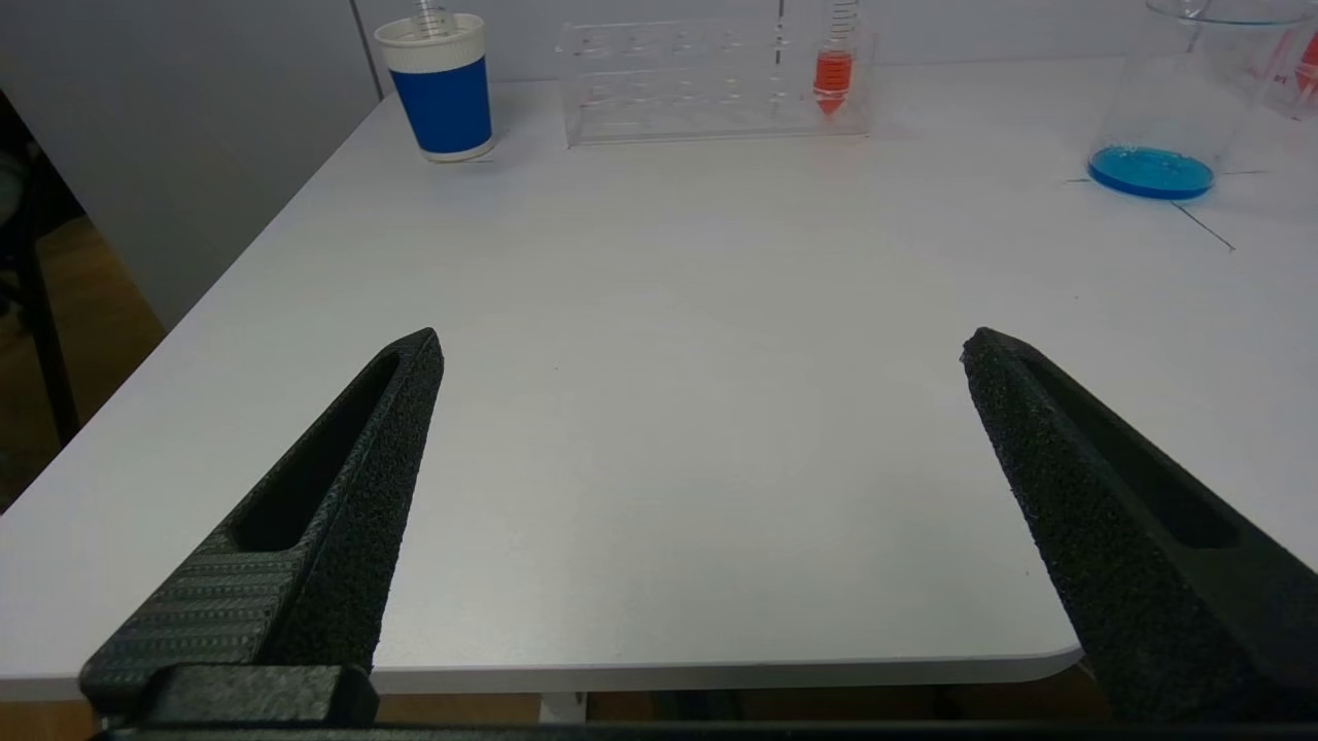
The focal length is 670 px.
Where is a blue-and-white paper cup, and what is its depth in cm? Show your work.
Pixel: (437, 65)
Edges: (398, 93), (487, 84)
Span in the image = sqrt((487 - 398)**2 + (93 - 84)**2) = 89 px
Physical span ~ 6.7 cm
Distance from the camera = focal length * physical span / span in the image = 670 * 6.7 / 89 = 50.4 cm
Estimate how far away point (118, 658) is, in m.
0.062
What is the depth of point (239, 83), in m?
0.727
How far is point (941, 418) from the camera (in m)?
0.290
